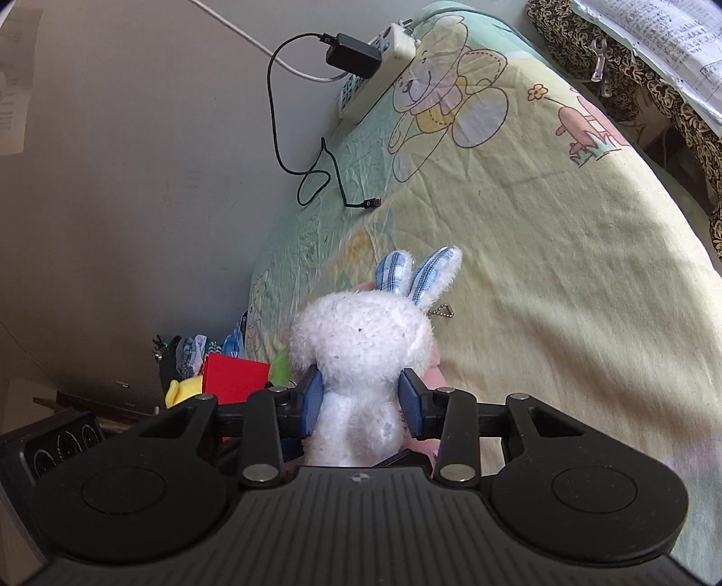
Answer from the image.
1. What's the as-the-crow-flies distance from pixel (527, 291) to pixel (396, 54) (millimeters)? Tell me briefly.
~360 mm
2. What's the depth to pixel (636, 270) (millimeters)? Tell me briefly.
Estimated at 121 mm.
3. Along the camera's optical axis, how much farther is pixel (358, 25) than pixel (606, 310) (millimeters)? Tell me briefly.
Roughly 273 mm.
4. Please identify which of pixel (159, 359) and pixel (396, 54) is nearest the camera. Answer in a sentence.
I'd say pixel (396, 54).
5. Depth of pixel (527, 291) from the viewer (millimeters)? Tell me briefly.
179 mm, roughly.
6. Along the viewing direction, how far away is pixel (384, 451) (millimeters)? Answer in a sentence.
It's about 117 mm away.
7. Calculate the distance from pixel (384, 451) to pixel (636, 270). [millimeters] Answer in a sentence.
That's roughly 142 mm.
